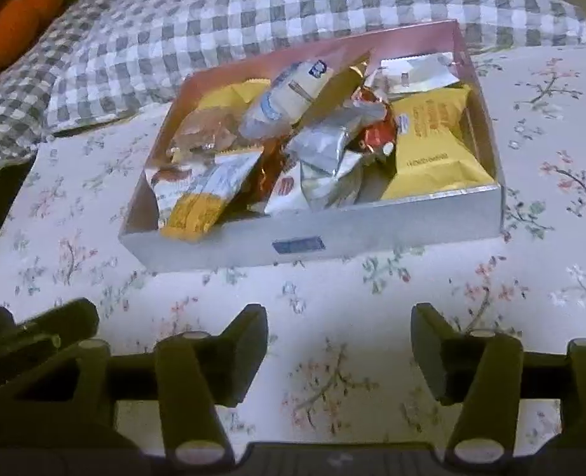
Operator: Could you work out the distance between point x=568, y=232 and point x=162, y=54 (centimeters)?
Robot: 40.3 cm
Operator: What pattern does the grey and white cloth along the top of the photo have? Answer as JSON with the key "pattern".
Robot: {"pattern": "checked"}
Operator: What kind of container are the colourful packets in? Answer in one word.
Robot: box
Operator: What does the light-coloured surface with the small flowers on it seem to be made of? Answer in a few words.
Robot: fabric
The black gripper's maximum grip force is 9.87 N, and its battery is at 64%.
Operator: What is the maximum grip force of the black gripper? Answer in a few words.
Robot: 9.87 N
Operator: Quick sanity check: the box near x=343, y=234 more than 51 cm out from the camera? Write 1 for yes and 0 for no.
Robot: 0
Operator: please estimate depth for point x=457, y=34
I need it in centimeters.
Robot: 33.2 cm
